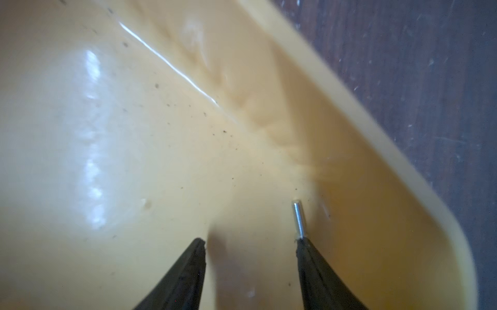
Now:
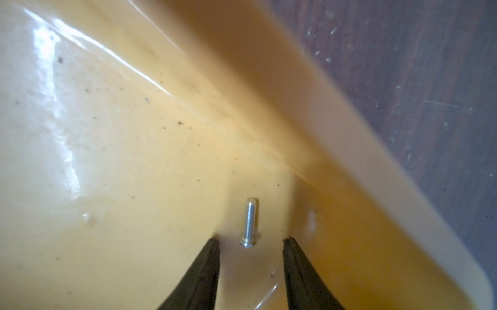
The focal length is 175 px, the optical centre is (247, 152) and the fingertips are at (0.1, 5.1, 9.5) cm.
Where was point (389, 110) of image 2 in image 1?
[405, 143]
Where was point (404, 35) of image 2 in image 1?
[407, 90]
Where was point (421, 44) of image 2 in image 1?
[421, 96]
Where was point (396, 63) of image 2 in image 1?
[405, 109]
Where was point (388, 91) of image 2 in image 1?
[402, 129]
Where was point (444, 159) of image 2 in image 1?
[465, 188]
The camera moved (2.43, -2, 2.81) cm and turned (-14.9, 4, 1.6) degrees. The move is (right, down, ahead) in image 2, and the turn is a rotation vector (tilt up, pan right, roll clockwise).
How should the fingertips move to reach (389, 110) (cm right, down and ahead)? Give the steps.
Same point in image 1: (405, 143)
Lens distortion: small, but non-square pixels can throw off triangulation
Depth by eye ≈ 9.9 cm
Right of the camera ≈ 8.1 cm
Down from the camera ≈ -2.2 cm
From the fingertips = (right, down, depth) - fingertips = (8.1, -2.2, 9.9) - (0.1, 5.1, 9.5) = (8.0, -7.3, 0.4) cm
Between the fingers? no
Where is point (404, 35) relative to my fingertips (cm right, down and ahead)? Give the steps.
Same point in image 1: (407, 90)
Lens distortion: small
With the camera's turn undone = (407, 90) rotated by (14.9, -4, -1.6) degrees = (403, 33)
Disparity in y = 33 - 35 = -2 px, too small to triangulate
Depth by eye ≈ 8.9 cm
Right of the camera ≈ 8.0 cm
Down from the camera ≈ -5.6 cm
From the fingertips = (right, down, depth) - fingertips = (8.0, -5.6, 8.9) - (0.1, 5.1, 9.5) = (7.9, -10.7, -0.6) cm
Between the fingers? no
